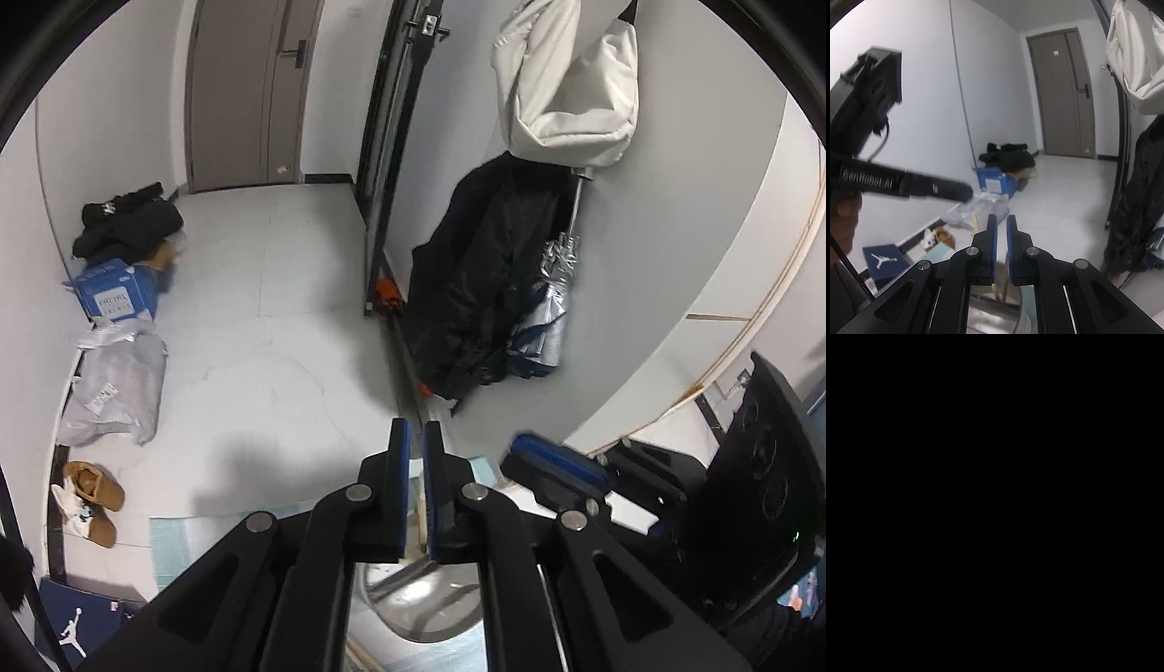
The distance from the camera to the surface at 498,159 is 41.3 cm.
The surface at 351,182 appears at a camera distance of 206.1 cm.
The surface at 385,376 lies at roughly 99.8 cm from the camera.
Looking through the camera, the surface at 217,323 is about 98.8 cm away.
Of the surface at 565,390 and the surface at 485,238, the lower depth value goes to the surface at 485,238.
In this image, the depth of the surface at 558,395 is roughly 48.8 cm.
